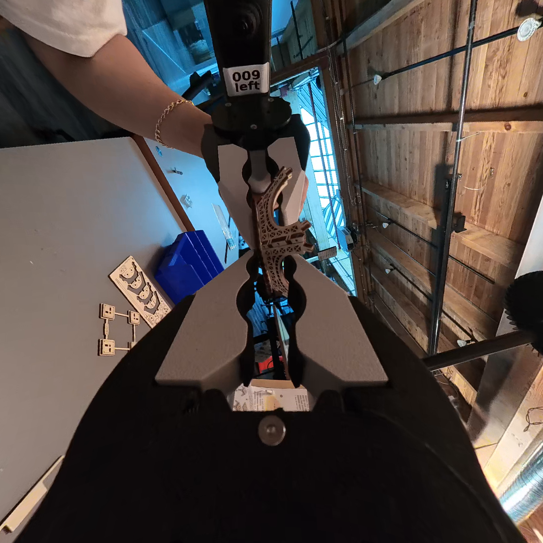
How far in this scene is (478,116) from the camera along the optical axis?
2277 millimetres

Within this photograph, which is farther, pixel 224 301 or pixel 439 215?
pixel 439 215

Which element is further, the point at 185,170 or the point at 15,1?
the point at 185,170

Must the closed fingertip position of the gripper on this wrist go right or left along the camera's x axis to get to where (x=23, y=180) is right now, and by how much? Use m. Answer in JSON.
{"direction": "left", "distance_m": 0.349}

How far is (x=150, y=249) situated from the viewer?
22.46 inches

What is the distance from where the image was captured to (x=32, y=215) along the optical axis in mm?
316

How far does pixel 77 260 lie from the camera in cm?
36.0

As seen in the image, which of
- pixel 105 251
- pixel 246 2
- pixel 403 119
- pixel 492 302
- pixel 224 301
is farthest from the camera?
pixel 403 119

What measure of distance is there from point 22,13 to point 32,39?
3.3 cm

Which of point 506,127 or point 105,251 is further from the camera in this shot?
point 506,127

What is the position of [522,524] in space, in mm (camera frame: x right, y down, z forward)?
(3867, 3906, 3514)

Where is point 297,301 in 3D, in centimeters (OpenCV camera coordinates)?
(1.1, 1.3, 9.9)

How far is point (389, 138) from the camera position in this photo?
13.105ft

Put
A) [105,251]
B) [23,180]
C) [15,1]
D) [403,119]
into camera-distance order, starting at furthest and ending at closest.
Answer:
[403,119] > [105,251] > [23,180] > [15,1]

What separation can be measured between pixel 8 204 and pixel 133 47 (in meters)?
0.25

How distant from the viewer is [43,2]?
8.57 inches

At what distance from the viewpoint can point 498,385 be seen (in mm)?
2619

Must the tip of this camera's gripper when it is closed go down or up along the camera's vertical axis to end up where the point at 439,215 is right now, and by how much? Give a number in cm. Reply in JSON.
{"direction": "up", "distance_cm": 80.3}

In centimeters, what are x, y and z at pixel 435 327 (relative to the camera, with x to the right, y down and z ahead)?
(273.7, 94.4, 381.1)

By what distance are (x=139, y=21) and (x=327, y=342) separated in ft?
18.19

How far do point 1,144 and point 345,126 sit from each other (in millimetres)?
5424

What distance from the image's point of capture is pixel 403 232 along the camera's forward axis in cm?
454.9

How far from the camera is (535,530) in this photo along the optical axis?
10.396ft

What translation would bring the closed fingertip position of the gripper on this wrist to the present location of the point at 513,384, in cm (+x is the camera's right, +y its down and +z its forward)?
(256.2, 120.9, 225.6)

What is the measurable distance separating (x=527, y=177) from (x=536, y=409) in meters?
2.20

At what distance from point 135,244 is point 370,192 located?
509.0cm

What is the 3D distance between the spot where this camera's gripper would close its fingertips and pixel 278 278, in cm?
2.2
